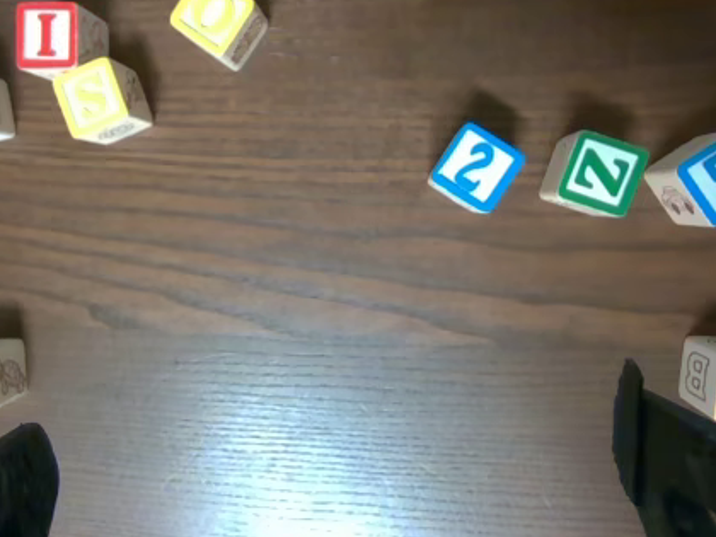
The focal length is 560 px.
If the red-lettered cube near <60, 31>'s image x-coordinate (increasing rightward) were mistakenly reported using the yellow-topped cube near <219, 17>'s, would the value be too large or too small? Too large.
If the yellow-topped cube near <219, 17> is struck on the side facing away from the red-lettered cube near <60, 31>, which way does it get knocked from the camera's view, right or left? Left.
